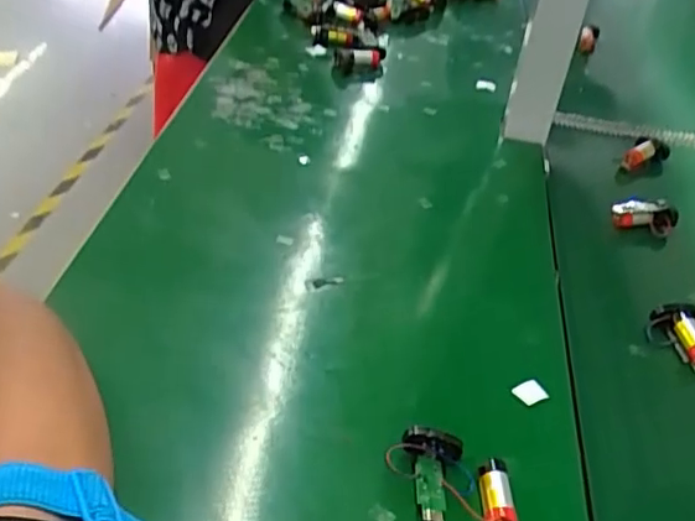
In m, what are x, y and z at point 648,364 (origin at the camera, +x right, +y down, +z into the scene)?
(0.204, 0.071, 0.484)

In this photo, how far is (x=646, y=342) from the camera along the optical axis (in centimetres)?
49.7

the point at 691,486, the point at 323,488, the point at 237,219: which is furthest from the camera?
the point at 237,219

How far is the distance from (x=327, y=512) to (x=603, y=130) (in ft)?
1.790

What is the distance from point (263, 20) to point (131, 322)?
463 millimetres

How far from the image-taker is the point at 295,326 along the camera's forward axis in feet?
1.495

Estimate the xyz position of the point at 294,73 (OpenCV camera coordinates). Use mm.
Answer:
(-55, -193, 716)

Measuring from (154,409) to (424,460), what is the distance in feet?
0.517

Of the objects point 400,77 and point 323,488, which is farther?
point 400,77

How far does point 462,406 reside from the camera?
428 mm

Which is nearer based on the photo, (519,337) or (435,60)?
(519,337)

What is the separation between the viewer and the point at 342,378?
432 millimetres

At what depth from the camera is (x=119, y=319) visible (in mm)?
452

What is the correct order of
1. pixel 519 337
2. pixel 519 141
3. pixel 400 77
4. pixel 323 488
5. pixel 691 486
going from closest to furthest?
pixel 323 488, pixel 691 486, pixel 519 337, pixel 519 141, pixel 400 77

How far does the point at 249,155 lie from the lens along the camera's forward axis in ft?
1.959

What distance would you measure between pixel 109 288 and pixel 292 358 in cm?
14.2

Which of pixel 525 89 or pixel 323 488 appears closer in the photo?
pixel 323 488

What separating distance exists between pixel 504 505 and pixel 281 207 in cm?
27.5

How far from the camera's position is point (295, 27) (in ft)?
2.589

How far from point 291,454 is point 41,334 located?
15.2 cm

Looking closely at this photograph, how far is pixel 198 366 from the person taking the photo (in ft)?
1.428

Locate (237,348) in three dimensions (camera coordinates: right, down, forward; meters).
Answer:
(-0.070, 0.056, 0.442)

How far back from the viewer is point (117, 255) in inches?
19.82
